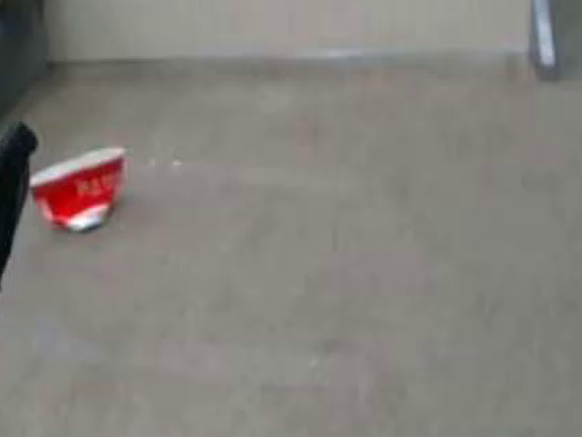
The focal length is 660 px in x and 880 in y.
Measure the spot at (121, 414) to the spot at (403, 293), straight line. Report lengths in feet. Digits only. 1.2
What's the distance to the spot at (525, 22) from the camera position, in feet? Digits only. 4.5
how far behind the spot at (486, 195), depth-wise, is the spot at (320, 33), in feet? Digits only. 1.5
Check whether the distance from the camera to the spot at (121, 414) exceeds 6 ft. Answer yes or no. no
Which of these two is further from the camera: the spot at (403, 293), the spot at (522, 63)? spot at (522, 63)
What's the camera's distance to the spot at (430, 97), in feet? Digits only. 4.3
